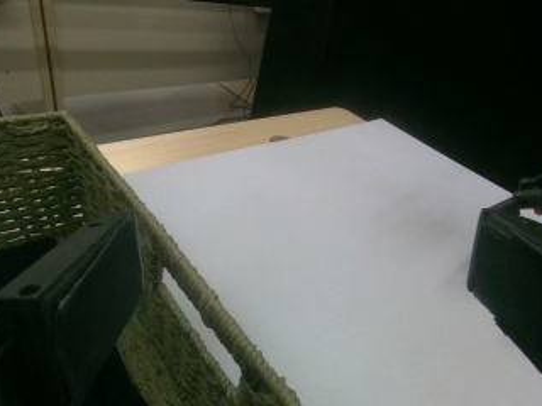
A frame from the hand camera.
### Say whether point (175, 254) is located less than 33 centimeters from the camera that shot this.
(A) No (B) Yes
B

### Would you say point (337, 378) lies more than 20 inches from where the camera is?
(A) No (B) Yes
A

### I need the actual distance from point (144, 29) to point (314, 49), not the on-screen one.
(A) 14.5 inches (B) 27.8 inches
B

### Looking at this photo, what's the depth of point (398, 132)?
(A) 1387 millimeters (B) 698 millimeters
B

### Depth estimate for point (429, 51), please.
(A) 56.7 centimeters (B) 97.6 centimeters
B

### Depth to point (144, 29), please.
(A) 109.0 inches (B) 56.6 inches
B

